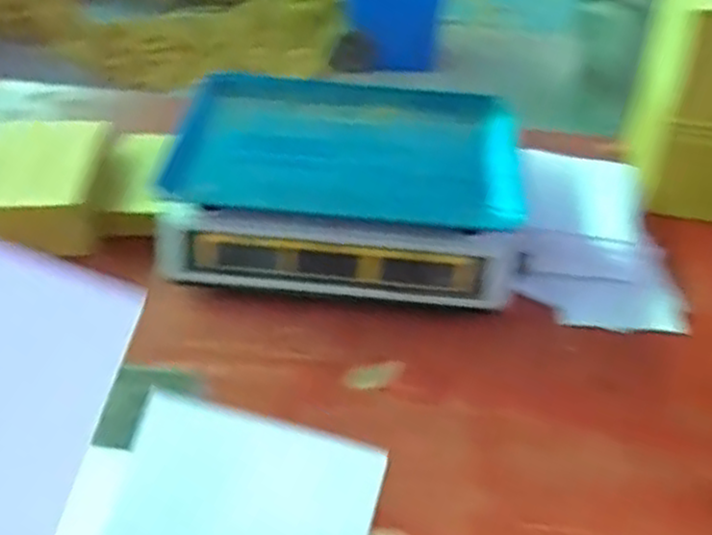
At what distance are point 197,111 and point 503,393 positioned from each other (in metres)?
0.402

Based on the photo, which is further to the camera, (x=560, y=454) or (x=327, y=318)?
(x=327, y=318)

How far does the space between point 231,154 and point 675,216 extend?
1.675ft

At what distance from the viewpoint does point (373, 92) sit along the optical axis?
83.9 centimetres

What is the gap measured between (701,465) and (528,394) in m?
0.140

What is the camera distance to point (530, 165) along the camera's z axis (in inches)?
30.26

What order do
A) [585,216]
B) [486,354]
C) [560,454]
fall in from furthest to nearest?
[585,216] → [486,354] → [560,454]

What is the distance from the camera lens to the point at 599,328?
0.700m

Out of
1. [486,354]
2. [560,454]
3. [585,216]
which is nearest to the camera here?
[560,454]

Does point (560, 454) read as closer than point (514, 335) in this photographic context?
Yes

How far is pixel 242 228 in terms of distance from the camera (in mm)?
678

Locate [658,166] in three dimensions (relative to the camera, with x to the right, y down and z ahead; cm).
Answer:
(33.7, -11.2, 84.2)

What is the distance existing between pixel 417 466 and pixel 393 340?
15.0cm

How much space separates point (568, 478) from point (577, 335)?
6.21 inches

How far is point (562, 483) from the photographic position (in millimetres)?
572

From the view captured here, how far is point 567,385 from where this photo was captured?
64.2cm

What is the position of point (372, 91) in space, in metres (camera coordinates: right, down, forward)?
(0.019, -0.195, 0.838)

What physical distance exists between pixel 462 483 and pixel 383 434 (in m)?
0.070

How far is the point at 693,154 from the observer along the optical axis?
83.0 centimetres

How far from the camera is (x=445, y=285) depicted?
684 mm

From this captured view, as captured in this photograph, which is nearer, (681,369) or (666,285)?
(681,369)

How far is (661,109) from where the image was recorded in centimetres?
82.8

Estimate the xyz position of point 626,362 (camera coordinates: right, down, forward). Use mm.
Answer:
(236, 83, 658)
